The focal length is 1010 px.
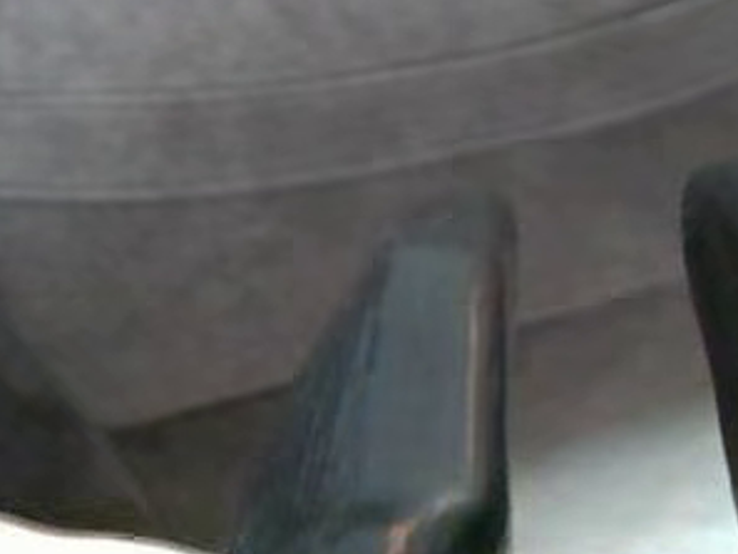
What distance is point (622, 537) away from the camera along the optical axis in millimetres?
661

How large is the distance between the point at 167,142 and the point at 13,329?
11.8 centimetres

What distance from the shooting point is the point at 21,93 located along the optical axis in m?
0.405

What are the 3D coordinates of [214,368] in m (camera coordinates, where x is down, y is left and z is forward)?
(0.042, 0.072, 0.481)

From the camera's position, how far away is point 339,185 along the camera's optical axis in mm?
422

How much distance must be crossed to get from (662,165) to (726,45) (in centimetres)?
5.9

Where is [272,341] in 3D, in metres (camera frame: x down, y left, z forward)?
(0.029, 0.045, 0.473)

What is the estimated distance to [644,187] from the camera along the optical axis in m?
0.449

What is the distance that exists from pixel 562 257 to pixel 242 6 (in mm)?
184

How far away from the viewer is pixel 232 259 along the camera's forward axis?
0.435 m

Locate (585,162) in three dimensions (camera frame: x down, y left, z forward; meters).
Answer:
(-0.051, -0.095, 0.434)

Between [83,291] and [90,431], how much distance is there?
0.113m

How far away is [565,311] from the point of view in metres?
0.498

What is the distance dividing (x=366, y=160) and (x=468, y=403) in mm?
360

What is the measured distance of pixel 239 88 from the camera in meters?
0.403

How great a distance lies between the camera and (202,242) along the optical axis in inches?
16.84

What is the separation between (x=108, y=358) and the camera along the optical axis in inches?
18.18

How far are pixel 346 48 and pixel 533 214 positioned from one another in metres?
0.114
